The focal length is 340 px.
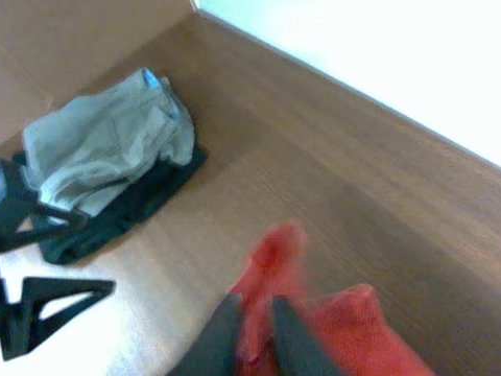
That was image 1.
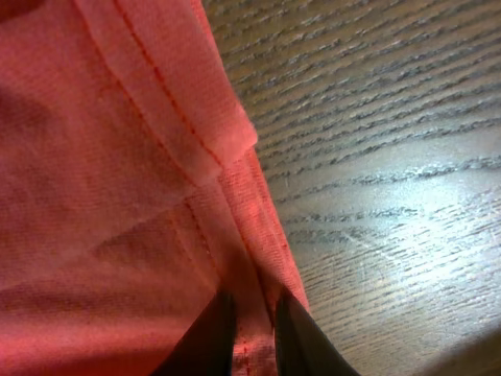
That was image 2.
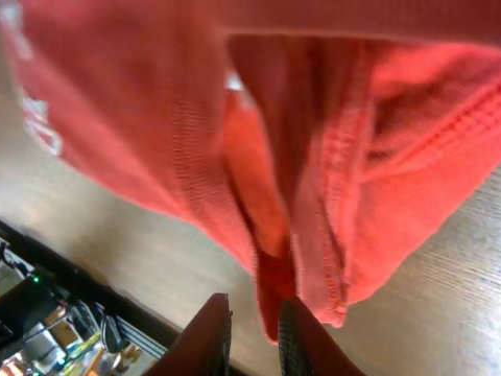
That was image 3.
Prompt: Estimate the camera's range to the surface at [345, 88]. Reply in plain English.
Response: 0.124 m.

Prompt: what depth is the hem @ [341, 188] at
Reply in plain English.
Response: 0.143 m from the camera.

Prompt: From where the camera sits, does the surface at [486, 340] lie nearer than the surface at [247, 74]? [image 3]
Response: no

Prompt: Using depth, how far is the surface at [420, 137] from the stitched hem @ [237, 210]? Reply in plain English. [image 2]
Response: It comes to 0.048 m.

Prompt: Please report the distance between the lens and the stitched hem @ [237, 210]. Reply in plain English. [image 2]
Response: 0.083 m or so.

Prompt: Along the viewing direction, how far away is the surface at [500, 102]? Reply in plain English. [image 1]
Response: Roughly 0.394 m.

